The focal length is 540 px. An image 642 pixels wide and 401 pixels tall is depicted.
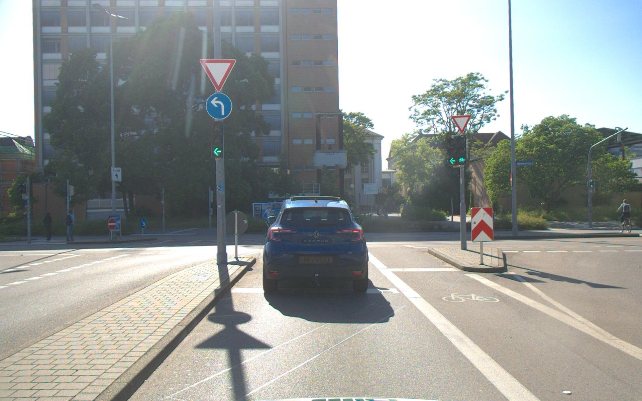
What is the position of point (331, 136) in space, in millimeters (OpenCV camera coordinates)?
(785, -8415, 78602)

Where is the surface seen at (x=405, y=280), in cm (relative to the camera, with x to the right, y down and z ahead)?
(156, 156, 1065)

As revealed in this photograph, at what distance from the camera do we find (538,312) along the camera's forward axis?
24.7ft

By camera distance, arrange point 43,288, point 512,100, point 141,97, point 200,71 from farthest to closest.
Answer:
point 141,97, point 512,100, point 200,71, point 43,288

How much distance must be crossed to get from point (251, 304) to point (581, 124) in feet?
148

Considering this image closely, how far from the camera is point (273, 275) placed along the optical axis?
27.9 ft

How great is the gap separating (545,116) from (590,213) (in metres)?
8.40

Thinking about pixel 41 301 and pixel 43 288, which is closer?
pixel 41 301

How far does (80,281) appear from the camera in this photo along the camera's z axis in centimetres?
1104

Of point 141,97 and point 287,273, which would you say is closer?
point 287,273

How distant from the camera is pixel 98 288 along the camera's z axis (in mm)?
9773

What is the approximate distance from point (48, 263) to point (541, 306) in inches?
519

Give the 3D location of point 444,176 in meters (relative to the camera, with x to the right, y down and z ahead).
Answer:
(8.37, -1.37, 38.21)

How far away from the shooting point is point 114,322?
20.6ft

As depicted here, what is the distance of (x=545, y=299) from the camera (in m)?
8.54

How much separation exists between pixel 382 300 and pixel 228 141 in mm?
46020

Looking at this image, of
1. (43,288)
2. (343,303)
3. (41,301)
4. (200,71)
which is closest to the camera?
(343,303)

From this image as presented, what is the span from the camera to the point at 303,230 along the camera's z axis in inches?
333

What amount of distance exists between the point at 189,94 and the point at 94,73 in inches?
506

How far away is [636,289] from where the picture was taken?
9.51 m

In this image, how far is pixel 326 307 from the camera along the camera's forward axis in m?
7.82

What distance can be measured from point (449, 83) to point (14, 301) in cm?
6322

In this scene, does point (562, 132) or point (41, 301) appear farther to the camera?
point (562, 132)
